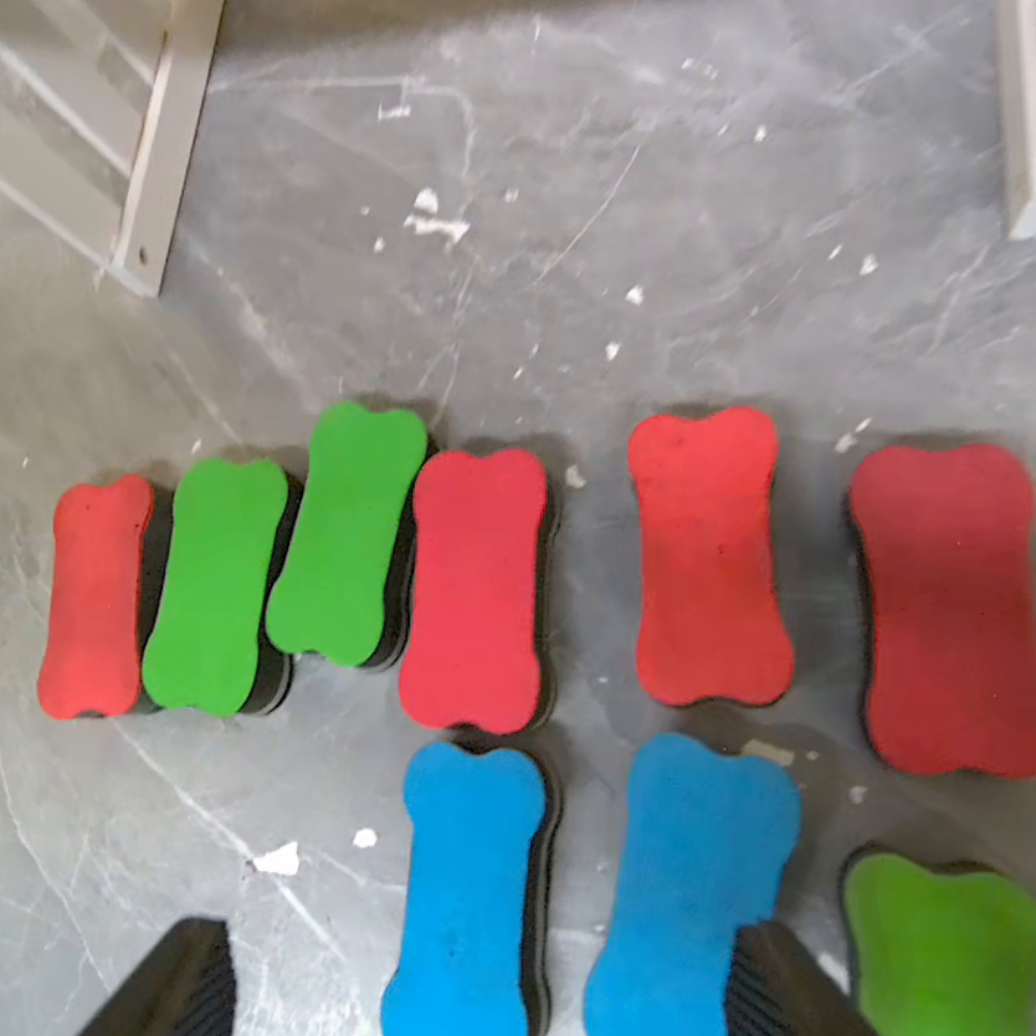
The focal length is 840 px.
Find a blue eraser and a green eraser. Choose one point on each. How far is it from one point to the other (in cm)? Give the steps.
Blue eraser: pixel (716, 811), depth ≈ 19.6 cm
Green eraser: pixel (334, 615), depth ≈ 23.7 cm
Offset in the image plane ≈ 10.2 cm
Depth offset = 23.7 - 19.6 = 4.1 cm
Total distance = √(offset in the image plane² + depth offset²) = √(10.2² + 4.1²) = 11.0 cm
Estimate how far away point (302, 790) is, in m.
0.24
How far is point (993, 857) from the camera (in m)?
0.19
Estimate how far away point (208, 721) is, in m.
0.26
